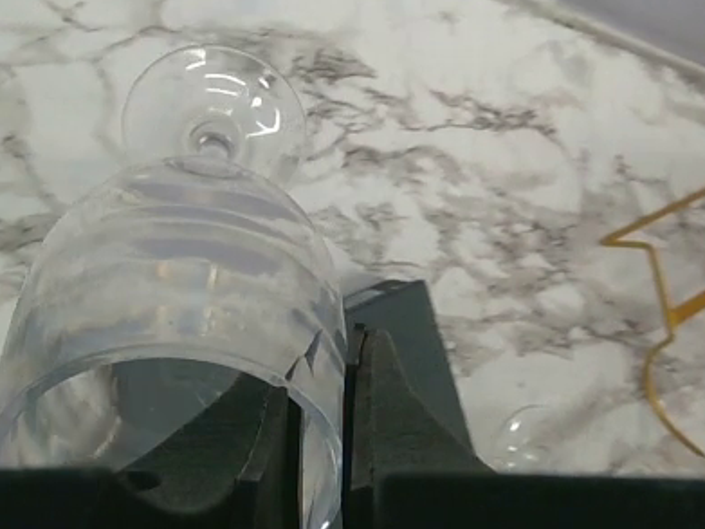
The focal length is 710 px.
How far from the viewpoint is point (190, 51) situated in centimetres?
37.9

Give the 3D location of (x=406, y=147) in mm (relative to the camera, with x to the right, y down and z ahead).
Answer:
(34, -73, 438)

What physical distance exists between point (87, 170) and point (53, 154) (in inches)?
0.70

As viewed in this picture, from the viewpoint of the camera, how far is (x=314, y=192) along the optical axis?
1.357ft

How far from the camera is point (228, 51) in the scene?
38.8 centimetres

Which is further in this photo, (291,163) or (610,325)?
(610,325)

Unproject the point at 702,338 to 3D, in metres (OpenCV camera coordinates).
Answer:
(0.280, 0.059, 0.560)

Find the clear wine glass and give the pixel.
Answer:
(168, 284)

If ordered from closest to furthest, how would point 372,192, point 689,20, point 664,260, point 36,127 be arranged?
point 36,127
point 372,192
point 689,20
point 664,260

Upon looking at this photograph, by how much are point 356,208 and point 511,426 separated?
0.188 meters

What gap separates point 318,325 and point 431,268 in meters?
0.319

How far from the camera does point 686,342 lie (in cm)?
55.3

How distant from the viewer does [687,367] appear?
555 mm

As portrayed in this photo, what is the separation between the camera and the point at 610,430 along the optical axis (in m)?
0.521

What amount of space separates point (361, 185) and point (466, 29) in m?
0.127

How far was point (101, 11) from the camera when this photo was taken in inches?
14.17

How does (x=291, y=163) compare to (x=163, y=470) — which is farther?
(x=291, y=163)

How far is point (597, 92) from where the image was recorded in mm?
503
